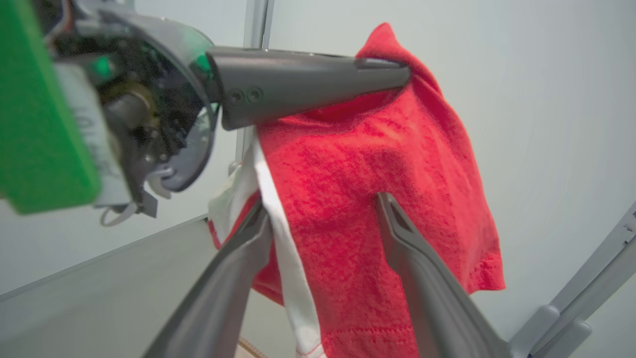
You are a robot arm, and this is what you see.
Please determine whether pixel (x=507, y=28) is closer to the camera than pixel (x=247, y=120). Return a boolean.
false
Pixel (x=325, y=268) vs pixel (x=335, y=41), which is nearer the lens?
pixel (x=325, y=268)
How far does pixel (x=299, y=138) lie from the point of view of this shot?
107 mm
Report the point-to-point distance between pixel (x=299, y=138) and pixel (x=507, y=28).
588 mm
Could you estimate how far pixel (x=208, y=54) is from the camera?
87 mm
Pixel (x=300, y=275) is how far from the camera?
110 mm
